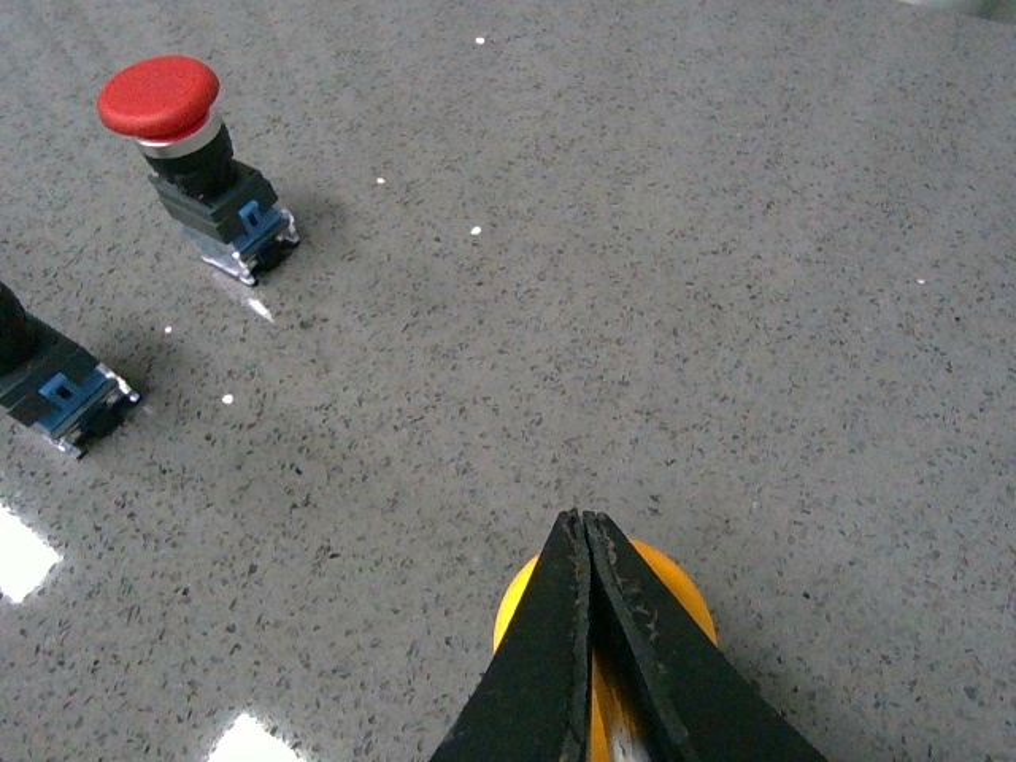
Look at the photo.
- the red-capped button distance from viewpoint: 20 centimeters
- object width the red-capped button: 4 centimeters
